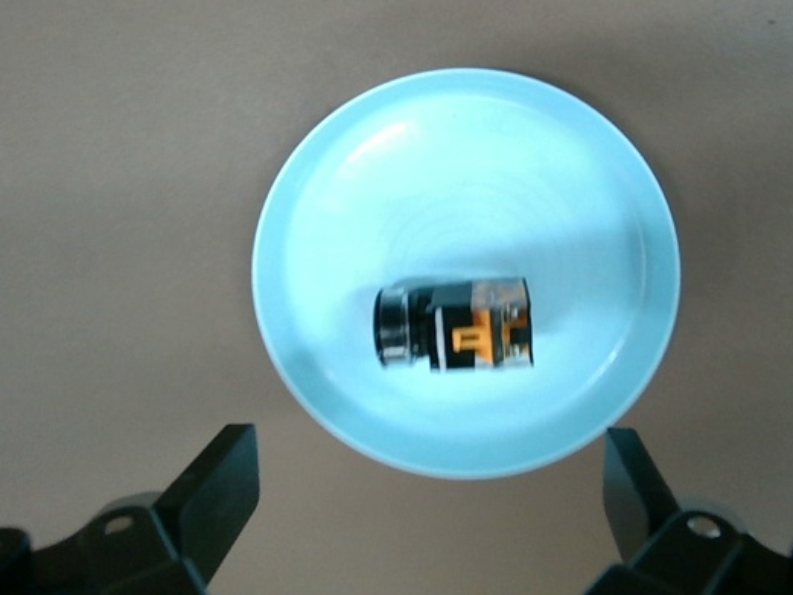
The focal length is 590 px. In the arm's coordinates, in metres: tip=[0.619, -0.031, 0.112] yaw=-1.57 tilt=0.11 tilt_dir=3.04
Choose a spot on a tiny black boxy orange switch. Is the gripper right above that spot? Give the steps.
Tiny black boxy orange switch: at (454, 326)
Where the gripper would land: (444, 352)
Gap right in the image: about 0.004 m
Gap up in the image: about 0.010 m
Image right, in the arm's axes = (cos(yaw), sin(yaw)) = (cos(-1.57), sin(-1.57)) = (0.001, -1.000)
Image up, in the arm's axes = (-sin(yaw), cos(yaw)) = (1.000, 0.001)
Move = gap right * image right + gap up * image up = 0.004 * (0.001, -1.000) + 0.010 * (1.000, 0.001) = (0.010, -0.004) m
Goal = tip + move = (0.619, -0.031) + (0.010, -0.004) = (0.629, -0.035) m
Distance to move = sqrt(0.010^2 + (-0.004)^2) = 0.011 m
Lined up (within 0.02 m)? 0.011 < 0.02, so yes
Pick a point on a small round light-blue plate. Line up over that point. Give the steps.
Small round light-blue plate: at (478, 155)
Where the gripper would land: (444, 352)
Gap right in the image: about 0.015 m
Gap up in the image: about 0.077 m
Image right, in the arm's axes = (cos(yaw), sin(yaw)) = (cos(-1.57), sin(-1.57)) = (0.001, -1.000)
Image up, in the arm's axes = (-sin(yaw), cos(yaw)) = (1.000, 0.001)
Move = gap right * image right + gap up * image up = 0.015 * (0.001, -1.000) + 0.077 * (1.000, 0.001) = (0.077, -0.015) m
Goal = tip + move = (0.619, -0.031) + (0.077, -0.015) = (0.696, -0.046) m
Distance to move = sqrt(0.077^2 + (-0.015)^2) = 0.078 m
Lined up already (within 0.02 m)? 0.078 >= 0.02, so no
